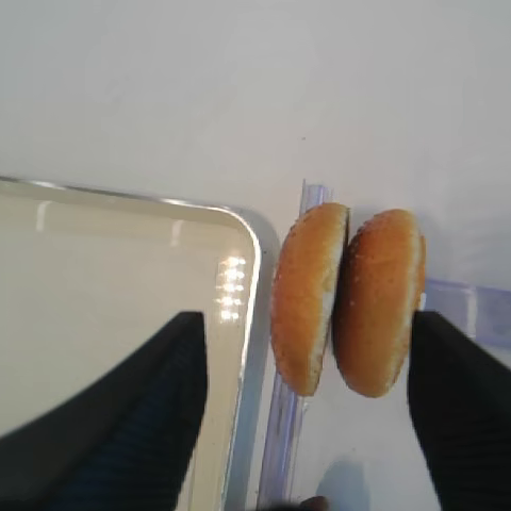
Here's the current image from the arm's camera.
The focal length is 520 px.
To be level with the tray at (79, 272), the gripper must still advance 204 mm.
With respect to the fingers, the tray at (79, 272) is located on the left.
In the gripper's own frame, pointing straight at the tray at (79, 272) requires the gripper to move down.
